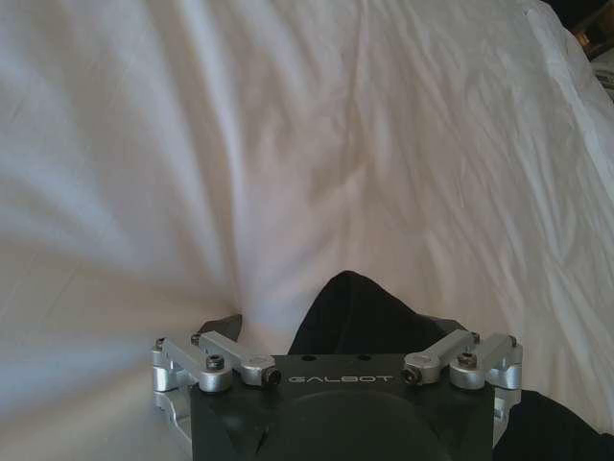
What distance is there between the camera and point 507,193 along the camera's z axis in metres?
0.50

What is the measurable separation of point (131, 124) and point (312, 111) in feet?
0.45

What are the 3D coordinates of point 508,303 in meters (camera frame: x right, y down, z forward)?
(0.207, 0.069, 0.387)

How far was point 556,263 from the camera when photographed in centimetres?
53.8

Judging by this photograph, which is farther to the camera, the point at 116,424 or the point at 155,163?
the point at 155,163

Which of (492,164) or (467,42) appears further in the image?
(467,42)

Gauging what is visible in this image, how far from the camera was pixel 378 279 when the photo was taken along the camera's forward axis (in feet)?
0.83

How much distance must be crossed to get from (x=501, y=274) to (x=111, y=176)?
15.03 inches

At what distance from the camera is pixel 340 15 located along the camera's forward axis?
0.36 m

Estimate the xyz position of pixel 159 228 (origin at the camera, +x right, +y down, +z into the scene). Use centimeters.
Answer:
(-6.9, -0.4, 17.5)

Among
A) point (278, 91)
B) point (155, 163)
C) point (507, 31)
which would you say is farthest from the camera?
point (507, 31)

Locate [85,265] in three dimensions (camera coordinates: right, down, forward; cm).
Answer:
(-8.9, 1.2, 15.1)

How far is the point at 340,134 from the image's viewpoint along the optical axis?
29.3 centimetres

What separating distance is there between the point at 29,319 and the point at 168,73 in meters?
0.15

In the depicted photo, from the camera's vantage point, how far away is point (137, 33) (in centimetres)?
21.4

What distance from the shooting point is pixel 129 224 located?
0.17m

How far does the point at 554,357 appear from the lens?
403 mm

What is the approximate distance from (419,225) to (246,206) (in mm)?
176

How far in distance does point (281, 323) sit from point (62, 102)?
5.73 inches

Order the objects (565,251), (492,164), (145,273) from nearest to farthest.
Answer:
(145,273) → (492,164) → (565,251)

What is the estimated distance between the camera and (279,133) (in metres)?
0.25

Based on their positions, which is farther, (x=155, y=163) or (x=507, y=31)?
(x=507, y=31)

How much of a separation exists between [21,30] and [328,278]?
19.5 centimetres
